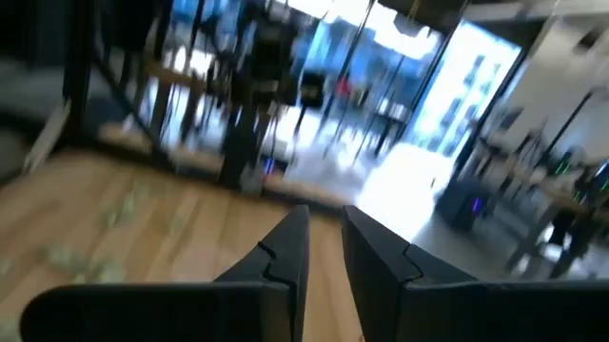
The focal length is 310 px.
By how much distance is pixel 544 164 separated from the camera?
350.6 centimetres

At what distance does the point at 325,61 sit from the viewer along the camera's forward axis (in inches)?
169.91

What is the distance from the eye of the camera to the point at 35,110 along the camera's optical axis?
73.2 cm

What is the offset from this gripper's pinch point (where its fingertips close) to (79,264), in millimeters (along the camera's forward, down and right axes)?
(329, 118, -330)

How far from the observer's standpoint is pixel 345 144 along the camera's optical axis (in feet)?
15.385

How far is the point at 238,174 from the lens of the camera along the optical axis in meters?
0.761

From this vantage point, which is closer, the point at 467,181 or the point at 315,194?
the point at 315,194

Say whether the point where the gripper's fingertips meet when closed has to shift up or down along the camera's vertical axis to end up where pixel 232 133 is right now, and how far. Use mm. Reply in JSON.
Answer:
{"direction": "up", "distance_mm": 98}

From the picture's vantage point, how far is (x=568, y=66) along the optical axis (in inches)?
152.79

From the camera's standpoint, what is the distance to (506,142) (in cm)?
385.6

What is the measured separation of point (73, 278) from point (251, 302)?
50.8 centimetres

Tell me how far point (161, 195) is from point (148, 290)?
2.270 feet

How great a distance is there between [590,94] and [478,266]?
265.1cm

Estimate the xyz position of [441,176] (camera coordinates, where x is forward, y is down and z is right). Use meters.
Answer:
(4.495, 0.101, 2.002)

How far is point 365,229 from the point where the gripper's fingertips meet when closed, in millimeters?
23

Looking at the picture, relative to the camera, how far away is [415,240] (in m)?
2.869

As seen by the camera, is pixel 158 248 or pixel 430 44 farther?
pixel 430 44

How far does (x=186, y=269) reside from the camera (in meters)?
0.506

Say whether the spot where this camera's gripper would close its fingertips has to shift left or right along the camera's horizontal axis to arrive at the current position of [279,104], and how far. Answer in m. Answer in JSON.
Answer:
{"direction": "left", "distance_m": 0.047}

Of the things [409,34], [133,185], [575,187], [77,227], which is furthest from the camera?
[409,34]

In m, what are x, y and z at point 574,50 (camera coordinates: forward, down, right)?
(3.849, -1.485, 3.397)

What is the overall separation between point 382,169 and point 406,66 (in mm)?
1498

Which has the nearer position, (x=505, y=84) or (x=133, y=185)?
(x=133, y=185)

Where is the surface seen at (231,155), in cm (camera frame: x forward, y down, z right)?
(72.8, -3.3, -16.8)

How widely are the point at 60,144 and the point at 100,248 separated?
13.32 inches

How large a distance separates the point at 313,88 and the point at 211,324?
0.490 metres

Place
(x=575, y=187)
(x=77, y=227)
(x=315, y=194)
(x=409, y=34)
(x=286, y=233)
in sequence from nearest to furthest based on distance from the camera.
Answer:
(x=286, y=233) < (x=77, y=227) < (x=315, y=194) < (x=575, y=187) < (x=409, y=34)
